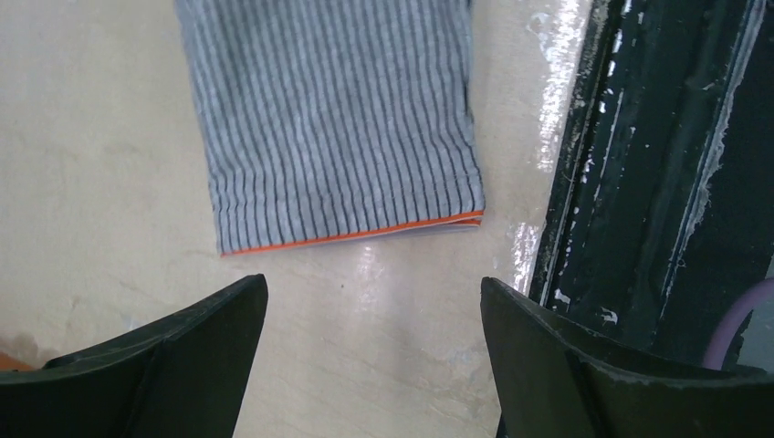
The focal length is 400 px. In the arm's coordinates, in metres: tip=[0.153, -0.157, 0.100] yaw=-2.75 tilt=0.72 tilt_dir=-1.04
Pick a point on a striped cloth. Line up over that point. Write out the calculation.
Striped cloth: at (329, 78)
Spot straight below the gripper: (397, 241)
Error right in the picture ≈ -0.040 m
Error up in the picture ≈ 0.095 m
Picture right, in the arm's axes = (cos(yaw), sin(yaw)) = (cos(-2.75), sin(-2.75)) = (-0.924, -0.382)
Picture up, in the arm's axes = (-sin(yaw), cos(yaw)) = (0.382, -0.924)
Move = error right * picture right + error up * picture up = -0.040 * (-0.924, -0.382) + 0.095 * (0.382, -0.924) = (0.073, -0.073) m
Goal = tip + move = (0.153, -0.157) + (0.073, -0.073) = (0.226, -0.230) m
Length of the move = sqrt(0.073^2 + (-0.073)^2) = 0.103 m
Lined up before the move (within 0.02 m)? 0.103 >= 0.02, so no
